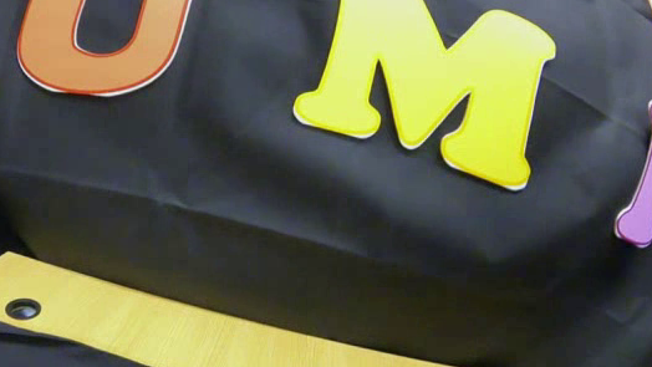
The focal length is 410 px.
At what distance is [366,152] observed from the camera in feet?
1.730

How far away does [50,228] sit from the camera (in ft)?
1.749

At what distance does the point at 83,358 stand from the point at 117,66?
45.2 cm

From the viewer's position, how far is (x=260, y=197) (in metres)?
0.534

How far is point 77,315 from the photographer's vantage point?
454 millimetres

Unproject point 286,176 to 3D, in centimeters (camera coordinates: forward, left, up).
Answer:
(52.9, 5.0, 1.1)

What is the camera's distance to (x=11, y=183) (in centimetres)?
50.7

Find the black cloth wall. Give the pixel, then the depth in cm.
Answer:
[208, 194], 53.0 cm

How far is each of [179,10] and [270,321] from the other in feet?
1.799

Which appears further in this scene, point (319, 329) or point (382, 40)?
point (319, 329)

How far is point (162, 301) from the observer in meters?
0.566

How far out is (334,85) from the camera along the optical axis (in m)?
0.511

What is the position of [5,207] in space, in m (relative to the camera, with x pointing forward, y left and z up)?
(0.521, 0.533, -0.017)

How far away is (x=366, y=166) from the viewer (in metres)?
0.530

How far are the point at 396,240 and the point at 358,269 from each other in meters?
0.071

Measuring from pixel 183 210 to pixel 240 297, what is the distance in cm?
17.8

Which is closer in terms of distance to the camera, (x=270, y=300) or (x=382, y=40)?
(x=382, y=40)
